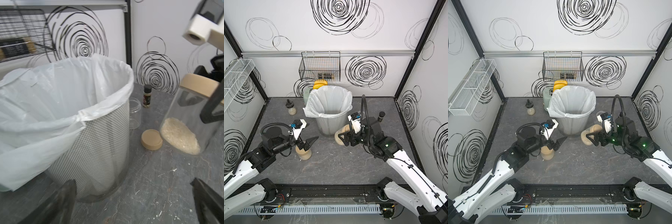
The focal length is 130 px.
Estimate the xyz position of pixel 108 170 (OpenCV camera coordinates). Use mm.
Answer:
(-6, 120, 278)

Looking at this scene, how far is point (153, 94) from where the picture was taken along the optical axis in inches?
28.41

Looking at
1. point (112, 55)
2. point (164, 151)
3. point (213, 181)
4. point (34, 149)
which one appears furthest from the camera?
point (112, 55)

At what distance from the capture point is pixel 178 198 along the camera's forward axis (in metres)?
0.310

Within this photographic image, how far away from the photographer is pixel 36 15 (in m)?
0.481

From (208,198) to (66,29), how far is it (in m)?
0.662

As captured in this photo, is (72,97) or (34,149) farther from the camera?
(72,97)

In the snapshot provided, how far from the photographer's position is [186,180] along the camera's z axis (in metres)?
0.338

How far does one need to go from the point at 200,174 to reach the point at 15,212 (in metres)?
0.526

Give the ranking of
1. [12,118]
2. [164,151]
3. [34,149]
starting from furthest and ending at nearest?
[164,151], [12,118], [34,149]

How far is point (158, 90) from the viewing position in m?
0.815

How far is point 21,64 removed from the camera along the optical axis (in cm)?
50.6

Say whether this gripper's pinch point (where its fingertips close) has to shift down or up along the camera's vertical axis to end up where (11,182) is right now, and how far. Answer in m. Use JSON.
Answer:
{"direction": "down", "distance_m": 0.027}

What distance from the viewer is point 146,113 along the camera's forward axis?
59.6cm

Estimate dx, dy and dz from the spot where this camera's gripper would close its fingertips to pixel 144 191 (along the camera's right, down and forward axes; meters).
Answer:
(0.076, 0.160, 0.248)

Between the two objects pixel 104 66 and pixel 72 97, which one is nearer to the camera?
pixel 104 66

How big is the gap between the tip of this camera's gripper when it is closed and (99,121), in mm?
111

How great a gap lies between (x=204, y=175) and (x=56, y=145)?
0.416m

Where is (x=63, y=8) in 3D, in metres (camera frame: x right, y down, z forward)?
(-0.182, -0.373, 0.524)

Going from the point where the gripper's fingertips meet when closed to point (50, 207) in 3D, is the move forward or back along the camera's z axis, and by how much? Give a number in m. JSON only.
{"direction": "back", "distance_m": 0.021}

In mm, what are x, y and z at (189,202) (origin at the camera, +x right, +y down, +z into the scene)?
(208, 226, 298)

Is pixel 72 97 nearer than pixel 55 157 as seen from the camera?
No

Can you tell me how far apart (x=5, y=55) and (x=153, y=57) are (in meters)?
0.667

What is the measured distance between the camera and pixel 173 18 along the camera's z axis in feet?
1.858

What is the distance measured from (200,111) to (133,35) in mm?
759

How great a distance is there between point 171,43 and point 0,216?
0.876m

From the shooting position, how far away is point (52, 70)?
1.156ft
